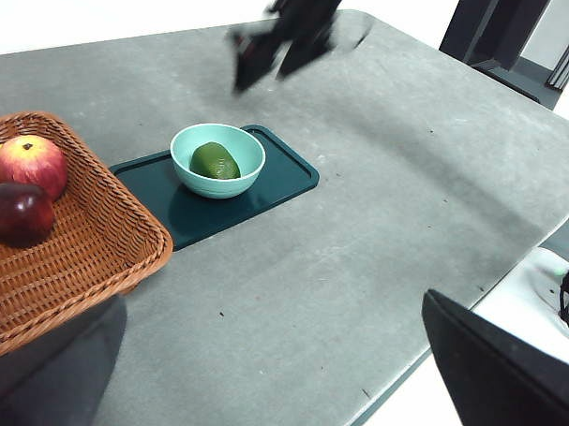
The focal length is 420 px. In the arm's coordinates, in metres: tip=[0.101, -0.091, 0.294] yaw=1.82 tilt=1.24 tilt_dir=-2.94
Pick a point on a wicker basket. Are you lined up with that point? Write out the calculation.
Wicker basket: at (92, 257)
Going straight down, the gripper lands: below the image
Error right in the image ≈ -0.158 m
Error up in the image ≈ 0.229 m
Image right, in the arm's axes = (cos(yaw), sin(yaw)) = (cos(1.82), sin(1.82)) = (-0.247, 0.969)
Image up, in the arm's axes = (-sin(yaw), cos(yaw)) = (-0.969, -0.247)
Move = error right * image right + error up * image up = -0.158 * (-0.247, 0.969) + 0.229 * (-0.969, -0.247) = (-0.183, -0.210) m
Target = tip + move = (0.101, -0.091) + (-0.183, -0.210) = (-0.082, -0.301) m
Distance to move = sqrt((-0.183)^2 + (-0.210)^2) = 0.279 m
Lined up (within 0.02 m)? 0.279 >= 0.02, so no
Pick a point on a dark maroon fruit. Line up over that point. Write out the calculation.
Dark maroon fruit: at (17, 211)
Going straight down, the gripper lands: below the image
Error right in the image ≈ -0.221 m
Error up in the image ≈ 0.233 m
Image right, in the arm's axes = (cos(yaw), sin(yaw)) = (cos(1.82), sin(1.82)) = (-0.247, 0.969)
Image up, in the arm's axes = (-sin(yaw), cos(yaw)) = (-0.969, -0.247)
Move = error right * image right + error up * image up = -0.221 * (-0.247, 0.969) + 0.233 * (-0.969, -0.247) = (-0.171, -0.272) m
Target = tip + move = (0.101, -0.091) + (-0.171, -0.272) = (-0.070, -0.363) m
Distance to move = sqrt((-0.171)^2 + (-0.272)^2) = 0.321 m
Lined up to begin with (within 0.02 m)? 0.321 >= 0.02, so no
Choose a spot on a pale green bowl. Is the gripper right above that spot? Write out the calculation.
Pale green bowl: at (217, 188)
Going straight down, the gripper lands: below the image
Error right in the image ≈ -0.040 m
Error up in the image ≈ 0.336 m
Image right, in the arm's axes = (cos(yaw), sin(yaw)) = (cos(1.82), sin(1.82)) = (-0.247, 0.969)
Image up, in the arm's axes = (-sin(yaw), cos(yaw)) = (-0.969, -0.247)
Move = error right * image right + error up * image up = -0.040 * (-0.247, 0.969) + 0.336 * (-0.969, -0.247) = (-0.316, -0.122) m
Target = tip + move = (0.101, -0.091) + (-0.316, -0.122) = (-0.215, -0.213) m
Distance to move = sqrt((-0.316)^2 + (-0.122)^2) = 0.339 m
Lined up (within 0.02 m)? 0.339 >= 0.02, so no
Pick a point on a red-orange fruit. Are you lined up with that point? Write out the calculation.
Red-orange fruit: at (32, 163)
Going straight down, the gripper lands: below the image
Error right in the image ≈ -0.230 m
Error up in the image ≈ 0.292 m
Image right, in the arm's axes = (cos(yaw), sin(yaw)) = (cos(1.82), sin(1.82)) = (-0.247, 0.969)
Image up, in the arm's axes = (-sin(yaw), cos(yaw)) = (-0.969, -0.247)
Move = error right * image right + error up * image up = -0.230 * (-0.247, 0.969) + 0.292 * (-0.969, -0.247) = (-0.226, -0.295) m
Target = tip + move = (0.101, -0.091) + (-0.226, -0.295) = (-0.125, -0.386) m
Distance to move = sqrt((-0.226)^2 + (-0.295)^2) = 0.372 m
Lined up (within 0.02 m)? 0.372 >= 0.02, so no
